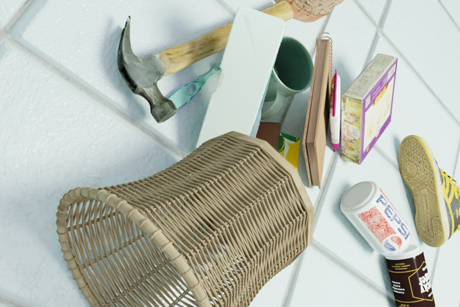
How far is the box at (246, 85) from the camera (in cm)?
58.9
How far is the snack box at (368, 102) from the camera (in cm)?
80.0
